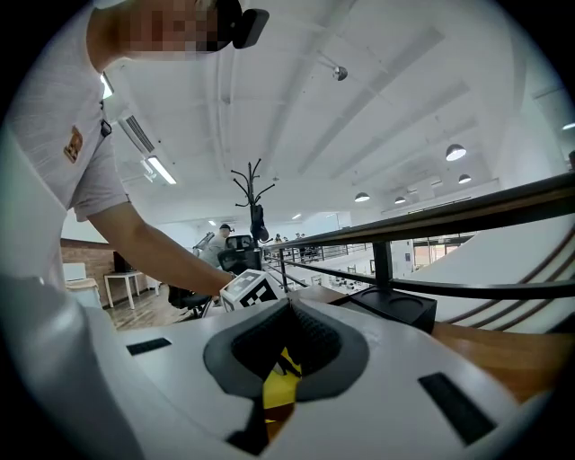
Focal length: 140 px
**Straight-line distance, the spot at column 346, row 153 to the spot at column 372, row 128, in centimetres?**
133.9 centimetres

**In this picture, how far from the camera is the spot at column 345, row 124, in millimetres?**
That's 3058 millimetres.

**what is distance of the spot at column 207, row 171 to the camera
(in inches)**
Its depth is about 158.2 inches.

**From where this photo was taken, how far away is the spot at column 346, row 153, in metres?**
It's roughly 4.363 metres from the lens.

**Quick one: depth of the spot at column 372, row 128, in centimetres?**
Approximately 310.6 centimetres.

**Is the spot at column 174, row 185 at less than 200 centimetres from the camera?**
no

